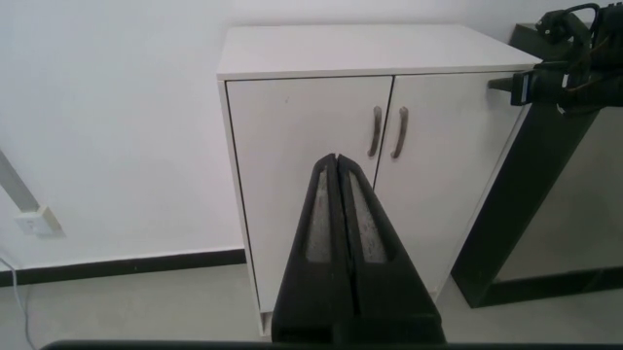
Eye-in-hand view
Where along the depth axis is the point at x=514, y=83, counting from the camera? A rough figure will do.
Estimated at 43 cm.
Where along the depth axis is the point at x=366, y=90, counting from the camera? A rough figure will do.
Estimated at 47 cm.
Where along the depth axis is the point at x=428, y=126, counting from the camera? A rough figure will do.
Estimated at 53 cm.
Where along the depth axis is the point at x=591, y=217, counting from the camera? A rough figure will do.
Estimated at 77 cm.
